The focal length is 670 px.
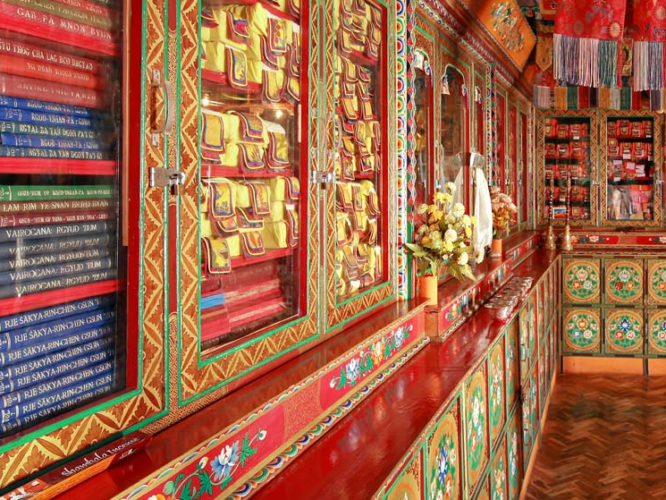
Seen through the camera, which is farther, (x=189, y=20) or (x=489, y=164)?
(x=489, y=164)

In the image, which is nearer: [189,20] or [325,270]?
[189,20]

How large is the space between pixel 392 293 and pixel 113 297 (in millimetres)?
1795

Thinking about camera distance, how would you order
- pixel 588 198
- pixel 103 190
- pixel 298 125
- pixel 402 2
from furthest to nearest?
1. pixel 588 198
2. pixel 402 2
3. pixel 298 125
4. pixel 103 190

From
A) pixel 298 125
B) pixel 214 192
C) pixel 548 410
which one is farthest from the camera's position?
pixel 548 410

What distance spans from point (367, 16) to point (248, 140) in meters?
1.13

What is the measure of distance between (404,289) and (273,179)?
4.38 feet

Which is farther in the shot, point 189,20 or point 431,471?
point 431,471

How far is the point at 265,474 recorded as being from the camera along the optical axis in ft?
5.85

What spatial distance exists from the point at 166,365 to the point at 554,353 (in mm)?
6877

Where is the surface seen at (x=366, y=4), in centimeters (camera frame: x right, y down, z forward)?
(14, -102, 272)

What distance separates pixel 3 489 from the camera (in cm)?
122

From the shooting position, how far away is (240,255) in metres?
1.91

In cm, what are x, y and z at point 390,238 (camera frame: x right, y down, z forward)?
(27, -6, 307)

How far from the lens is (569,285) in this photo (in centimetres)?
839

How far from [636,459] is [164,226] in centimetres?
539

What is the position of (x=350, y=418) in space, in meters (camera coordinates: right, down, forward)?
(0.07, 0.54, 2.28)

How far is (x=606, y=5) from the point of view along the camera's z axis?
3050 millimetres

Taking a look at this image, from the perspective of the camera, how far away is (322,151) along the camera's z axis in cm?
237

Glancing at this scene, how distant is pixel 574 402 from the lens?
7.30m

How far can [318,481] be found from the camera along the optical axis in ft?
5.84

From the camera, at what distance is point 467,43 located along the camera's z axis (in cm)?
452

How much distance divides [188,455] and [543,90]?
6.53 m
